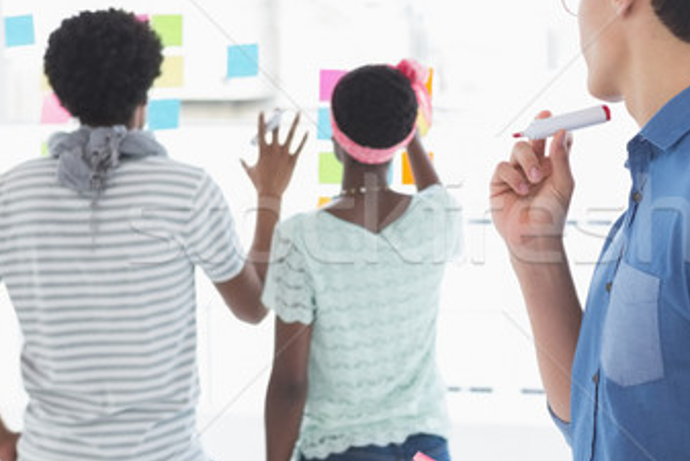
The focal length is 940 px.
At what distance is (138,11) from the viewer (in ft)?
7.53

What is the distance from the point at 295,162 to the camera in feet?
6.78

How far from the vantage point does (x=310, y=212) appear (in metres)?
1.68

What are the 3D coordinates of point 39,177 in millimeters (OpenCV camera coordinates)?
(-490, -86, 1560)

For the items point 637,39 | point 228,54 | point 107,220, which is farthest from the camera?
point 228,54

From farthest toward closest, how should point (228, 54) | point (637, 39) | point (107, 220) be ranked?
1. point (228, 54)
2. point (107, 220)
3. point (637, 39)

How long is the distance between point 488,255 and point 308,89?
58 centimetres

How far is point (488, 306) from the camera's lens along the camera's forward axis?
2.27 metres

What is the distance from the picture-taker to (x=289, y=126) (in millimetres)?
2129

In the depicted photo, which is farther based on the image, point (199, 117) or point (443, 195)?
point (199, 117)

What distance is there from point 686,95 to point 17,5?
1912mm

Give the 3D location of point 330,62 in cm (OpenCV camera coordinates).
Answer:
(-3, -38, 214)

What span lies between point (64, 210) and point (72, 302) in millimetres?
151

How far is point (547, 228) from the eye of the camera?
1.02 metres

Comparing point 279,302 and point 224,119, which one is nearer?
point 279,302

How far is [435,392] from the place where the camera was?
1.70 m

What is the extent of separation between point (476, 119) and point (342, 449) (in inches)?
33.5

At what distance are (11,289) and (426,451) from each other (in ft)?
2.49

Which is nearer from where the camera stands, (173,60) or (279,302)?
(279,302)

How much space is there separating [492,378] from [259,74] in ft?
3.07

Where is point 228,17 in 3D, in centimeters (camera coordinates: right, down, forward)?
(-27, -50, 225)

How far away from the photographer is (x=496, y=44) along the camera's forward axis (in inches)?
84.8

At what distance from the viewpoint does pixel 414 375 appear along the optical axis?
1.67 m
